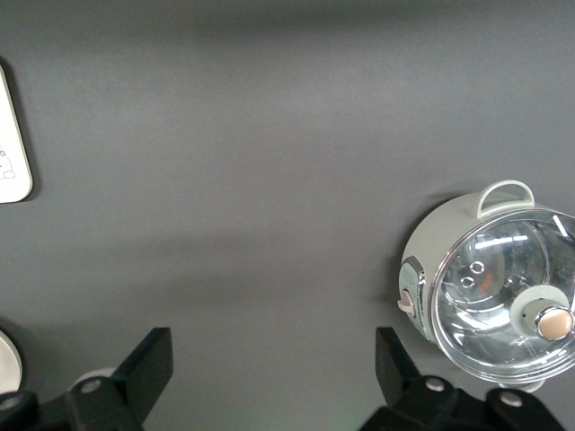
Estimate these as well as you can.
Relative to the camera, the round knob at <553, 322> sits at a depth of sixteen inches.
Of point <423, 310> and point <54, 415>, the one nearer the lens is point <54, 415>.
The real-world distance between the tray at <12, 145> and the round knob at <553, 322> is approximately thirty inches.
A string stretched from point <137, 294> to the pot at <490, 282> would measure twenty-two inches.
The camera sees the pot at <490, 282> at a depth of twenty inches.
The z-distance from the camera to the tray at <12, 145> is twenty-one inches.
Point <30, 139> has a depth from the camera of twenty-one inches.
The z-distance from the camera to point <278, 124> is twenty-one inches.
